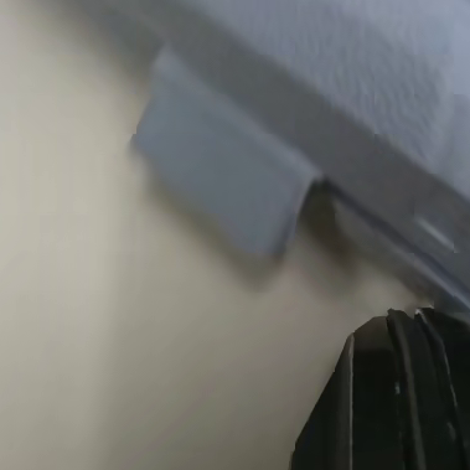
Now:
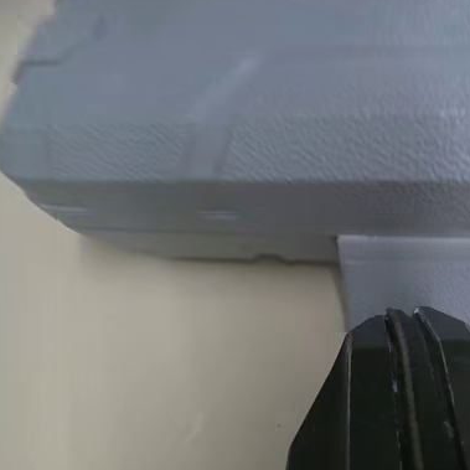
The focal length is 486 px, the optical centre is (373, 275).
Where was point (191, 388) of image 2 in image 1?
[67, 372]
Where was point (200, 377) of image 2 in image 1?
[81, 361]
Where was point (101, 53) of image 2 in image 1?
out of view
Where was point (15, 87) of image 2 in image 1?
out of view
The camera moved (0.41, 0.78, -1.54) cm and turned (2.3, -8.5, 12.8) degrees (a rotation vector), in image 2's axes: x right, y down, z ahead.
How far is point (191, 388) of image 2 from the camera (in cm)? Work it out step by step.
Same point in image 1: (67, 372)
Lens distortion: small
With the camera's turn undone = (67, 372) rotated by (-2.3, 8.5, -12.8) degrees = (185, 438)
Disparity in y = 438 − 388 = 50 px
Pixels from centre = 438 − 275 = 163 px
Depth = (focal length × move down − pixels from centre × move ahead) / disparity = (486 × 0.78 − 163 × (-1.54)) / 50 = (379.08 − (-251.02)) / 50 = 630.1 / 50 = 12.6 cm
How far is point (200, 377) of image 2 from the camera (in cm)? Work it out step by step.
Same point in image 1: (81, 361)
Lens distortion: small
With the camera's turn undone = (81, 361) rotated by (-2.3, 8.5, -12.8) degrees = (195, 426)
Disparity in y = 426 − 377 = 49 px
Pixels from centre = 426 − 275 = 151 px
Depth = (focal length × move down − pixels from centre × move ahead) / disparity = (486 × 0.78 − 151 × (-1.54)) / 49 = (379.08 − (-232.54)) / 49 = 611.62 / 49 = 12.5 cm
